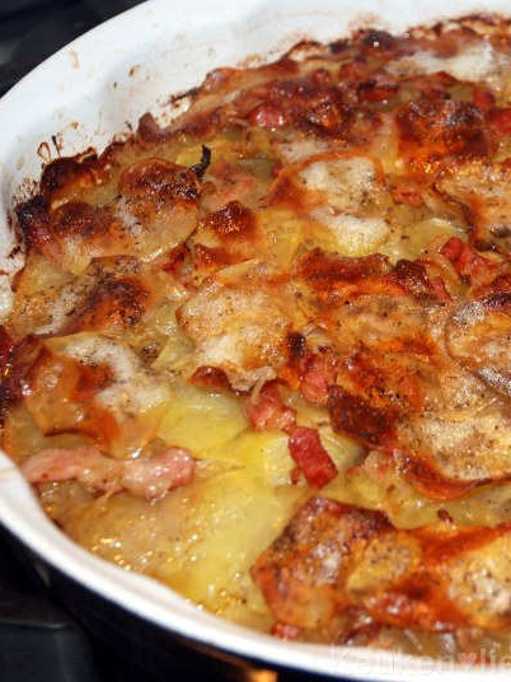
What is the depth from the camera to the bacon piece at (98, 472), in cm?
63.7
